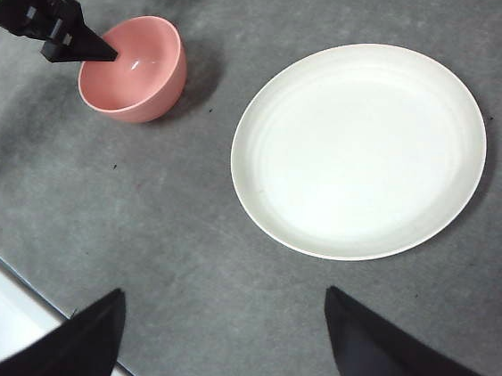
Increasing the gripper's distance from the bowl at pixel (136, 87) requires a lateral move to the right.
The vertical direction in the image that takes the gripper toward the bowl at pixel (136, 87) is up.
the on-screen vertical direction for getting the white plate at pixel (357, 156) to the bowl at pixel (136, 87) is up
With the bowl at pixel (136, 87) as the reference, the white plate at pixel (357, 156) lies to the right in the picture.
